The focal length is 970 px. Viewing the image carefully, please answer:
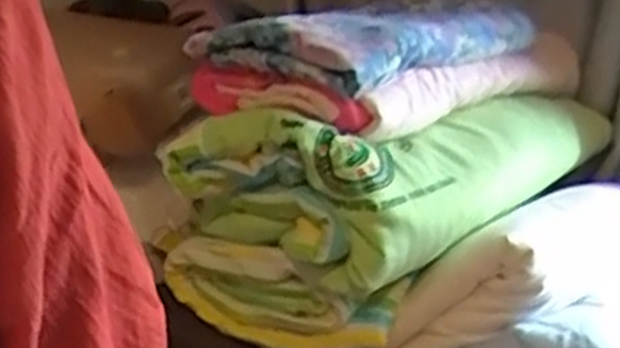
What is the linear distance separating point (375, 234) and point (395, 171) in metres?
0.069

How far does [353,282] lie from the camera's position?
971mm

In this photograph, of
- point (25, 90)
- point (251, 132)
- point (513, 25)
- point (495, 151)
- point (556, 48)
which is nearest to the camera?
point (25, 90)

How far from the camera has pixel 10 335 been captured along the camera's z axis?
32.9cm

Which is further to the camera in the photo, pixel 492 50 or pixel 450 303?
pixel 492 50

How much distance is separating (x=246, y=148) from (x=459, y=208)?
232mm

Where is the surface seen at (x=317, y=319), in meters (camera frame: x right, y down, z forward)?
(0.008, 0.159, 1.055)

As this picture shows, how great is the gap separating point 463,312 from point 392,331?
83 millimetres

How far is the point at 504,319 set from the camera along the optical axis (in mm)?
1015

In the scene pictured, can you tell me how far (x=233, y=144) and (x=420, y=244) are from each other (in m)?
0.222

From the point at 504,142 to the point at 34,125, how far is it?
2.961 ft

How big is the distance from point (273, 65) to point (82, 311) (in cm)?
68.0

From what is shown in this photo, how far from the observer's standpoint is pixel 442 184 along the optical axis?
102.2 cm

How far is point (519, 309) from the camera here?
3.306 feet

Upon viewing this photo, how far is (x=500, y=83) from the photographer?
123.8 centimetres

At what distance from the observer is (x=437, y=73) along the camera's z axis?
43.47 inches

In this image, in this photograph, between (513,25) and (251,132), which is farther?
(513,25)

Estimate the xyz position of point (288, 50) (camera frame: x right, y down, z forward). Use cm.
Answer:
(-2.4, -13.5, 104.8)

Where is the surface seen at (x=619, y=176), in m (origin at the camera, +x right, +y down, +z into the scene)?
(0.422, 0.003, 1.326)

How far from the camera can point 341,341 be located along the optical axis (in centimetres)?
103.7

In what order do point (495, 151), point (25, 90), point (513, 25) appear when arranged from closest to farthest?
point (25, 90)
point (495, 151)
point (513, 25)

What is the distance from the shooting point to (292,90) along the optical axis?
3.370 ft
